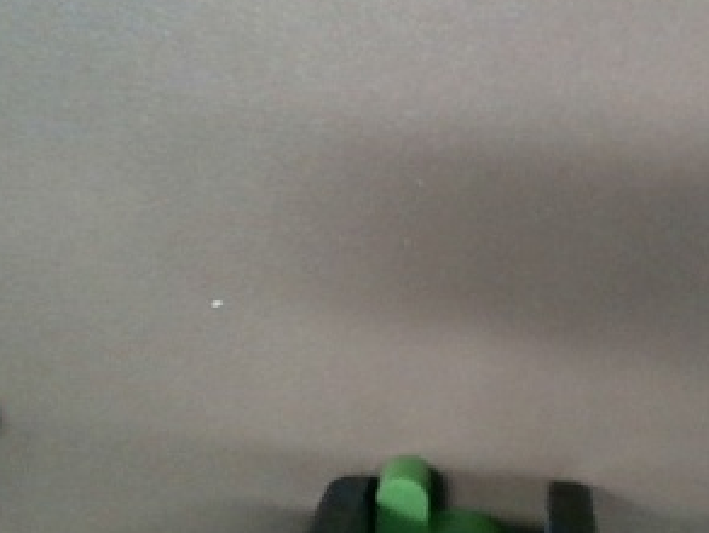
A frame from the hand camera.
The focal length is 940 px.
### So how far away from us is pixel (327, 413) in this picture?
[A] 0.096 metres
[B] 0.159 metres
B

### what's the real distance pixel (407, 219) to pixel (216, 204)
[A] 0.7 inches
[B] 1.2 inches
B

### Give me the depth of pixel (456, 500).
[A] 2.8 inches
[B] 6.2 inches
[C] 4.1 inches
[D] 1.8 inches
B

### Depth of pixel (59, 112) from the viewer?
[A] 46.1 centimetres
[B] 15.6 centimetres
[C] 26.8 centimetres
B

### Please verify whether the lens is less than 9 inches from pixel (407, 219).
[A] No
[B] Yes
B

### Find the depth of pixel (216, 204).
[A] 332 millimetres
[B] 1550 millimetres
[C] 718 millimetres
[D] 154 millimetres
D

